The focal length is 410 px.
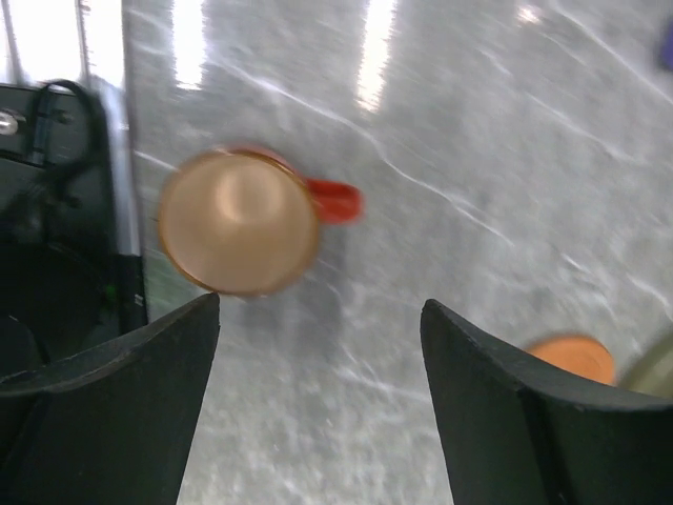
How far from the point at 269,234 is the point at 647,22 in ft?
0.700

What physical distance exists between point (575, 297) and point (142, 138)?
0.909ft

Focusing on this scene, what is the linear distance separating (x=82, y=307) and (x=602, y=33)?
288 millimetres

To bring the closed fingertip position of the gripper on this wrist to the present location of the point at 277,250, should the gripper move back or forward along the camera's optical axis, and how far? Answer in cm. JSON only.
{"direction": "forward", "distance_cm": 2.5}

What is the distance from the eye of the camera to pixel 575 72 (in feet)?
0.686

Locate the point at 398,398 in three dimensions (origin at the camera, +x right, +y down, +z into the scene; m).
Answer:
(0.045, 0.101, 0.292)

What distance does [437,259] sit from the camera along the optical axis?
0.811ft

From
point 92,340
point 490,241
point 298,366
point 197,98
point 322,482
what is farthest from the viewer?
point 322,482

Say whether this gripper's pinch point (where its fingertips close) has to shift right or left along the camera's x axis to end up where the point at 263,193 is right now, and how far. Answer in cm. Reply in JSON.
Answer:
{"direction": "left", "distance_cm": 2.2}

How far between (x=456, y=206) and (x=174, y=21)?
16.9cm

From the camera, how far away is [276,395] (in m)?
0.278

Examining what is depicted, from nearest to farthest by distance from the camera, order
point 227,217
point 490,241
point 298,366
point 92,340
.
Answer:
point 227,217 → point 92,340 → point 490,241 → point 298,366

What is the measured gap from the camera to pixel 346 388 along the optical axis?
283 millimetres

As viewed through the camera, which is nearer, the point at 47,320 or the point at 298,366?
the point at 47,320

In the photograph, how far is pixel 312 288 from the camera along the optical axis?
0.246 metres

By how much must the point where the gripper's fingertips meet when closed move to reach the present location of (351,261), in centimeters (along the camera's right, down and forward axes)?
(1.6, -1.4, 9.2)

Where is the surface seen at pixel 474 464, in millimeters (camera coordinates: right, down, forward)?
(31, 46, 90)

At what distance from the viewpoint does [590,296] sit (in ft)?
0.893

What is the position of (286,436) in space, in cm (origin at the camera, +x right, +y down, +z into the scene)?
(-3.5, 13.0, 29.5)

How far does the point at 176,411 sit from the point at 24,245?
14.4cm

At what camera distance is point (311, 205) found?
0.167 metres

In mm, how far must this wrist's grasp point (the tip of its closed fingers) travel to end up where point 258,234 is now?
43

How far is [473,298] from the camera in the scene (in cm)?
26.2

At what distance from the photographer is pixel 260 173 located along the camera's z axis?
0.521ft

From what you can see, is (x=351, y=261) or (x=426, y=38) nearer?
(x=426, y=38)

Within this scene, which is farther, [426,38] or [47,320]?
[426,38]

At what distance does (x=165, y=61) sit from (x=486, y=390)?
0.190 m
